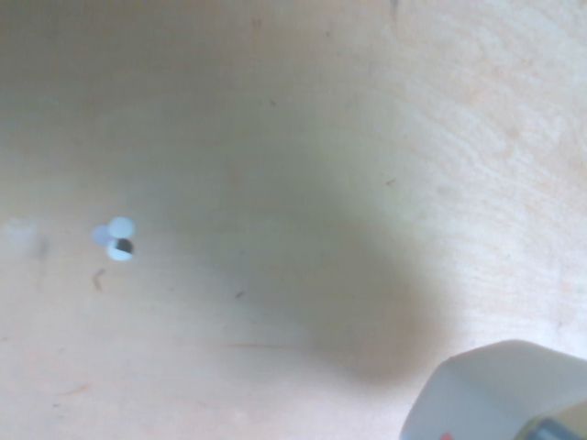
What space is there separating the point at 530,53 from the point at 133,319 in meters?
0.13

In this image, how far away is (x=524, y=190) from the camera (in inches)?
6.58

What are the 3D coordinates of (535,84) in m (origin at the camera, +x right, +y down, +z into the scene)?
(0.070, -0.039, 0.162)

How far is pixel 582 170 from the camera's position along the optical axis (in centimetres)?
16.9

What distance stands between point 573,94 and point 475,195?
0.04 metres

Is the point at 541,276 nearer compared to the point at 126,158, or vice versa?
the point at 126,158

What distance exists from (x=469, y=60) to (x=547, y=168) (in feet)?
0.13

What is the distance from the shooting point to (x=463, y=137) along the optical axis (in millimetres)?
161

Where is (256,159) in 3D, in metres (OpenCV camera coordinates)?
(-0.010, -0.017, 0.152)

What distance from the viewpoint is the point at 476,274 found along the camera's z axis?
0.552 ft

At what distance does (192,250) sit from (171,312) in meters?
0.02

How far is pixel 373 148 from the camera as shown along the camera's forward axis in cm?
15.8

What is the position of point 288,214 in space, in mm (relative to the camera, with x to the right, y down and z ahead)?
(-1, -2, 155)

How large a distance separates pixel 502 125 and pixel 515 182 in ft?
0.06

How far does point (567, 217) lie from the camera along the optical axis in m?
0.17

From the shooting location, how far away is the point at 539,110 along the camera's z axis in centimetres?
16.3

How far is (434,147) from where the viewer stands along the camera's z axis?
0.527 ft

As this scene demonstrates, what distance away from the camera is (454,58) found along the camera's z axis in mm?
157

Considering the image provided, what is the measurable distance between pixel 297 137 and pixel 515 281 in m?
0.08
